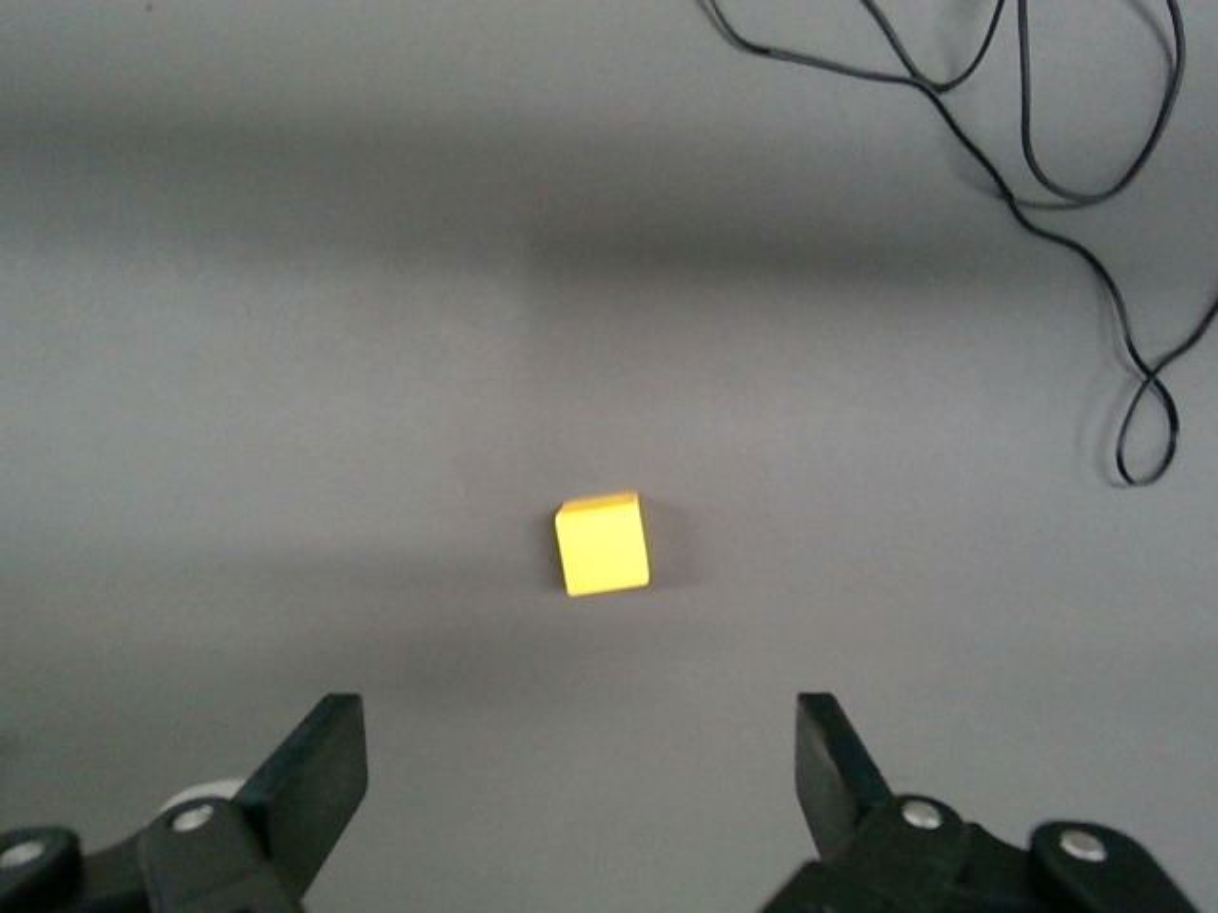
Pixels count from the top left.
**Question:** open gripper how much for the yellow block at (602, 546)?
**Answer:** My estimate is 2.0in.

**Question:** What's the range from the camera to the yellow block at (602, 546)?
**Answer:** Estimated at 17.3in.

